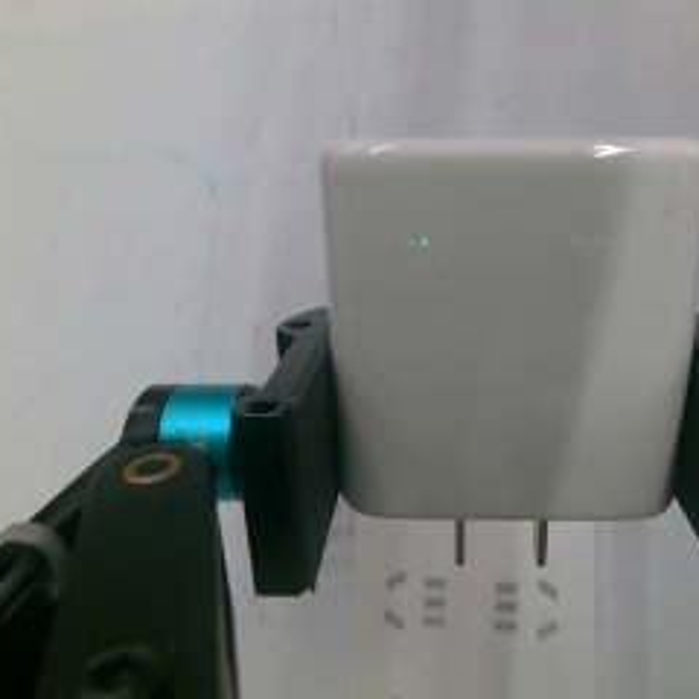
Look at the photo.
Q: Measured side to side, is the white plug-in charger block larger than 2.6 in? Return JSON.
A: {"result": false}
